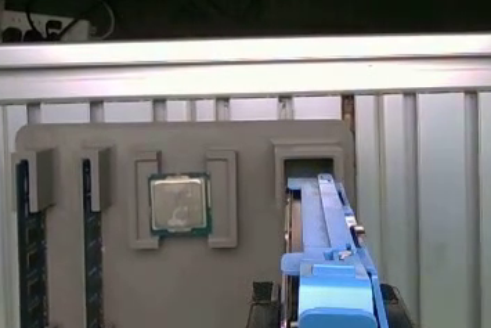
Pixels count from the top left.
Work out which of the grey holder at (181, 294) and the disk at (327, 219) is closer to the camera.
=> The disk.
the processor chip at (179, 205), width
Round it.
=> 0.04 m.
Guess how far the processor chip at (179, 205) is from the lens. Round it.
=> 0.33 m.
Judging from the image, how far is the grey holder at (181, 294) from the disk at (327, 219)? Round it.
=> 0.19 m.
